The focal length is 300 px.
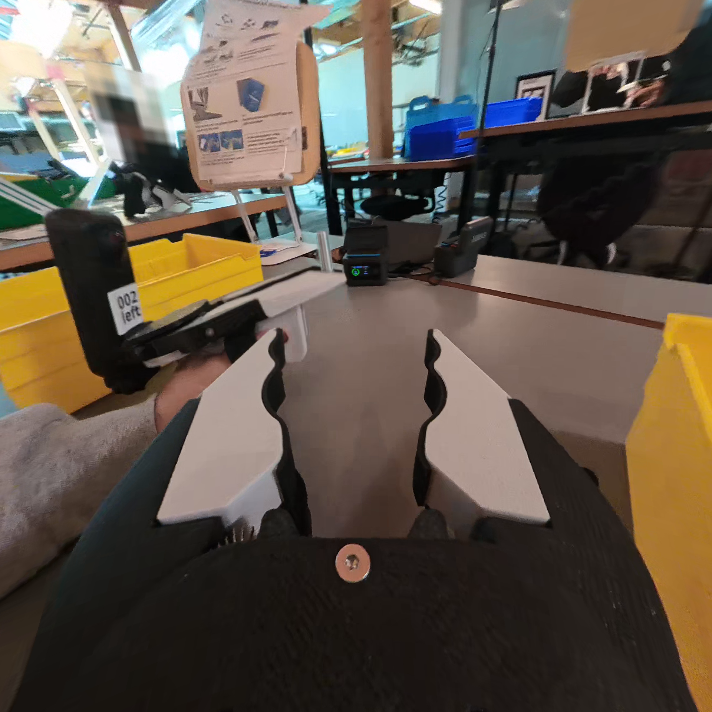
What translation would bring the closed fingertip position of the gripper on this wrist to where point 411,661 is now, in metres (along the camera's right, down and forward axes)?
(0.008, 0.055, -0.113)

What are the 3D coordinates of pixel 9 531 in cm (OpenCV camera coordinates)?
(-19.7, 10.0, 17.0)

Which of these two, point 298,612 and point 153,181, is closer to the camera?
point 298,612

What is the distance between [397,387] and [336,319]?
0.175 metres

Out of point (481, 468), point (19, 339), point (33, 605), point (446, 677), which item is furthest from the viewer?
point (19, 339)

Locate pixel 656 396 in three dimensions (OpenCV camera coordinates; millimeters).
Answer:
(177, 24, 176)

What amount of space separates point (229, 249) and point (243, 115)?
38.3cm

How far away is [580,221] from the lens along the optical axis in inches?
69.17

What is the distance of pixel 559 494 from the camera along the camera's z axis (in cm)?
6.4

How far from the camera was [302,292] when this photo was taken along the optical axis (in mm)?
207

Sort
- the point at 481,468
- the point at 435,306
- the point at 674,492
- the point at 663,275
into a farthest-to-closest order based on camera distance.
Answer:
the point at 663,275, the point at 435,306, the point at 674,492, the point at 481,468

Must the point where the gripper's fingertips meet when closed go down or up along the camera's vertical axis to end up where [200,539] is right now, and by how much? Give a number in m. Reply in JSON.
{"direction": "down", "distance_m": 0.049}

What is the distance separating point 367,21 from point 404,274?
9.539 feet

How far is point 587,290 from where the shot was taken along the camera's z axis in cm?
43.9

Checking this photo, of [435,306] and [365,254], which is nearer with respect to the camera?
[435,306]

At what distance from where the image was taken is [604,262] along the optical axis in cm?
194.9

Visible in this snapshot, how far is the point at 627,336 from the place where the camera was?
33.9 cm

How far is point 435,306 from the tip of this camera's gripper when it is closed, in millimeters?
319

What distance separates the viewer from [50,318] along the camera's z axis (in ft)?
0.873

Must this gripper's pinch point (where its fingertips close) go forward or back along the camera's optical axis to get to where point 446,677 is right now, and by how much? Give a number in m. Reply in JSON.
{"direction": "back", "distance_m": 0.114}

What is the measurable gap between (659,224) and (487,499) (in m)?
4.070

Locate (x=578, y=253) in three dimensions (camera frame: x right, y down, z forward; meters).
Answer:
(1.463, -0.676, 1.963)

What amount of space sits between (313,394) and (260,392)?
21.5 centimetres

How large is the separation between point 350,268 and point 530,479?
1.580 feet

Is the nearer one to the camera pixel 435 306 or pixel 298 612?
pixel 298 612

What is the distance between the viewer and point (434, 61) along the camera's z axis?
346.0 cm

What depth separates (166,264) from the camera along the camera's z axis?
0.502m
